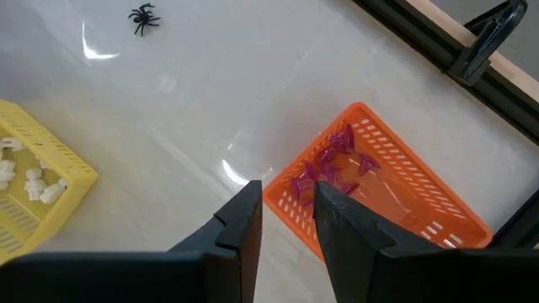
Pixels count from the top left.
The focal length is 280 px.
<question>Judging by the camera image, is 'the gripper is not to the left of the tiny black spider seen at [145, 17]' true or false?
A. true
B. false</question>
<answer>A. true</answer>
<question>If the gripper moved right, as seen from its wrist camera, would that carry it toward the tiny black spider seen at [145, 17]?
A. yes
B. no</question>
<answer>B. no</answer>
